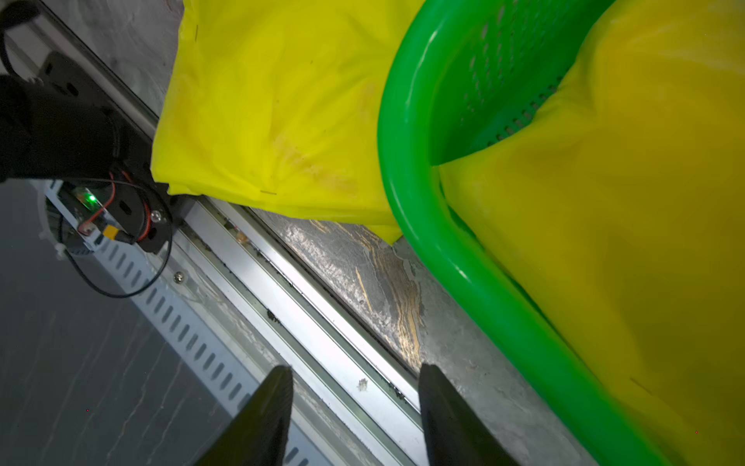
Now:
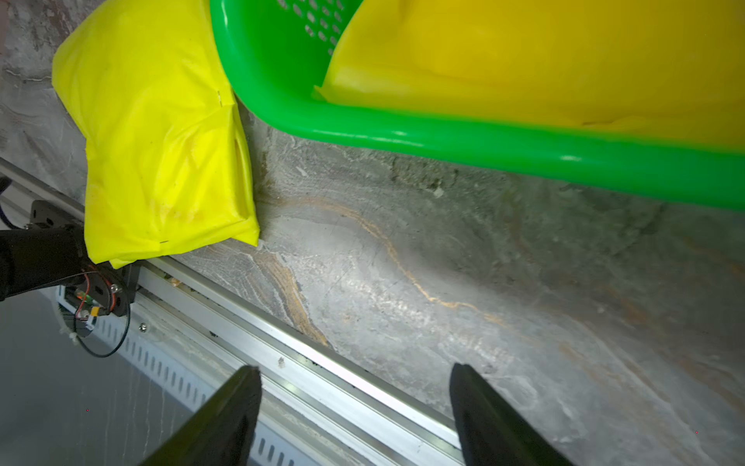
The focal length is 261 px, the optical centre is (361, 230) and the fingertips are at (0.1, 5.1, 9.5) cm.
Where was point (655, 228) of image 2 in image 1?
out of view
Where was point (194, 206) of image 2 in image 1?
[345, 170]
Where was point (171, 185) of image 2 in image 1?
[319, 130]
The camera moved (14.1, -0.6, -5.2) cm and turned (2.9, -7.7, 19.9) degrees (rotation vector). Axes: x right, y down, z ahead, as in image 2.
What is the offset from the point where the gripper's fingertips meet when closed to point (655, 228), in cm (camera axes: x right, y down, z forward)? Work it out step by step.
Match in image 1: out of view, so can't triangulate
Depth by eye ≈ 15.2 cm
Right of the camera = (x − centre x) × depth ÷ focal length = (655 − 361) × 15.2 ÷ 261 = 17.1 cm
Down from the camera = (y − centre y) × depth ÷ focal length = (228 − 230) × 15.2 ÷ 261 = -0.1 cm
Offset = (right, down, depth) − fingertips = (17.1, -0.1, 15.2) − (0.1, 5.1, 9.5) = (17.0, -5.2, 5.7) cm
Between the fingers? no
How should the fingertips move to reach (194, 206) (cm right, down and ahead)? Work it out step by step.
Match in image 1: (345, 170)
Lens distortion: small
Without the rotation = (345, 170) rotated by (-2.9, 7.7, -19.9) degrees = (362, 187)
Parallax in x = 362 − 194 = 168 px
Pixels from centre = 362 − 361 = 1 px
Depth = (focal length × move right − pixels from centre × move ahead) ÷ parallax = (261 × 14.1 − 1 × (-5.2)) ÷ 168 = (3680.1 − (-5.2)) ÷ 168 = 3685.3 ÷ 168 = 21.9 cm
Right of the camera = (x − centre x) × depth ÷ focal length = (194 − 361) × 21.9 ÷ 261 = -14.0 cm
Down from the camera = (y − centre y) × depth ÷ focal length = (206 − 230) × 21.9 ÷ 261 = -2.0 cm
Offset = (right, down, depth) − fingertips = (-14.0, -2.0, 21.9) − (0.1, 5.1, 9.5) = (-14.1, -7.1, 12.4) cm
Between the fingers? no
